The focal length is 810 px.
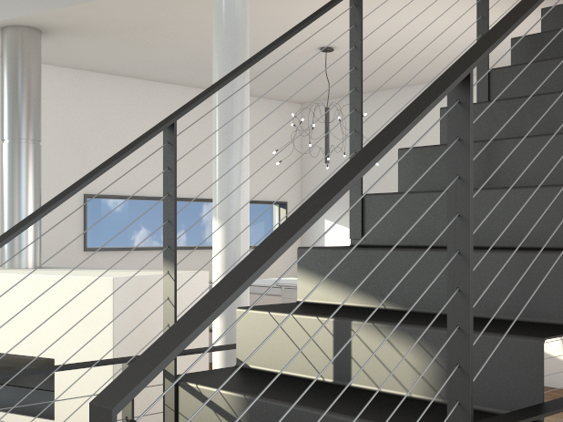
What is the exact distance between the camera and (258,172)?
22.6 ft

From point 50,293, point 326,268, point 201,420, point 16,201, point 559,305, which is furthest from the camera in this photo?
point 16,201

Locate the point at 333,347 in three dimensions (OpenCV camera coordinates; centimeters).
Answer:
(13, 34, 199)

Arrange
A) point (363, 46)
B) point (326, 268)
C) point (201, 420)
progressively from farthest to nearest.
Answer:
point (363, 46)
point (326, 268)
point (201, 420)

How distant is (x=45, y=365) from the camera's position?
3.75m

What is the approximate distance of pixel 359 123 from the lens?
258 centimetres

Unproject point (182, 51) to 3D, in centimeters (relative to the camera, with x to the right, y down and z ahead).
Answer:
(-63, -101, 515)

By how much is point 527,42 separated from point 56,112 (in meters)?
3.42

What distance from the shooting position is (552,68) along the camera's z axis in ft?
9.58

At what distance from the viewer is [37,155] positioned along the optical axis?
454 centimetres

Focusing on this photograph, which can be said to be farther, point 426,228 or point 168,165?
point 426,228

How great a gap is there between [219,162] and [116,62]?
102 inches

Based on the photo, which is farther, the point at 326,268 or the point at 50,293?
the point at 50,293

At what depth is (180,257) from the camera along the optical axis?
20.6ft

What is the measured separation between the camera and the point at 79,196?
5677 millimetres

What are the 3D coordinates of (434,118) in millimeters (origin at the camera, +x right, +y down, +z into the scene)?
(1164, -708, 6236)

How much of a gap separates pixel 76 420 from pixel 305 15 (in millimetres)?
2369

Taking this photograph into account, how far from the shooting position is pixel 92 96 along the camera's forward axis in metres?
5.77

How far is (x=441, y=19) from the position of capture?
4.44 metres

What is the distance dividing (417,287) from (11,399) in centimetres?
251

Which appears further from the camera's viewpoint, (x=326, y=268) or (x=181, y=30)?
(x=181, y=30)

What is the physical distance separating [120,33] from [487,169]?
2804 millimetres

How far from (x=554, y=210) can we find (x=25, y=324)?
2.63 m
